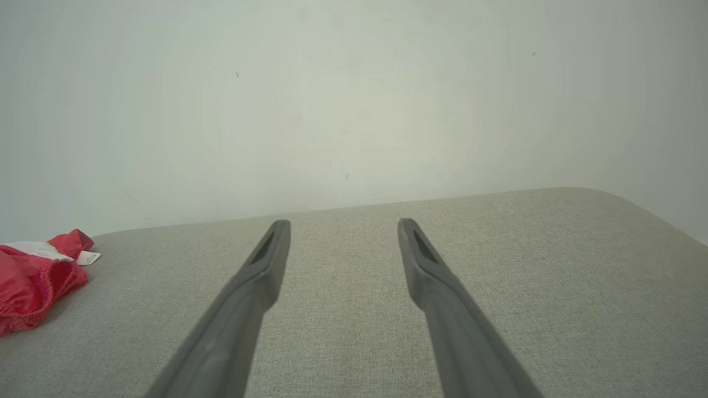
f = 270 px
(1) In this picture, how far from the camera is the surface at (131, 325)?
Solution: ~27.1 cm
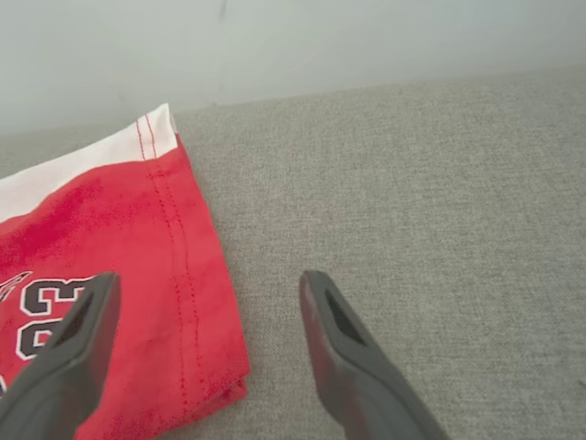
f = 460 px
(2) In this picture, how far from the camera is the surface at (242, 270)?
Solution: ~16.1 cm
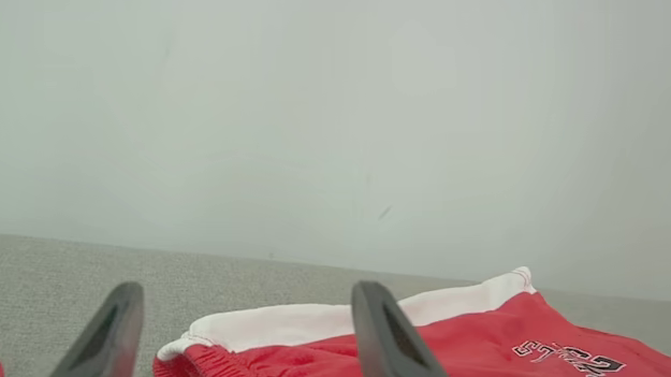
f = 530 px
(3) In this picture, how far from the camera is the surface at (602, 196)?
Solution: ~67.7 cm
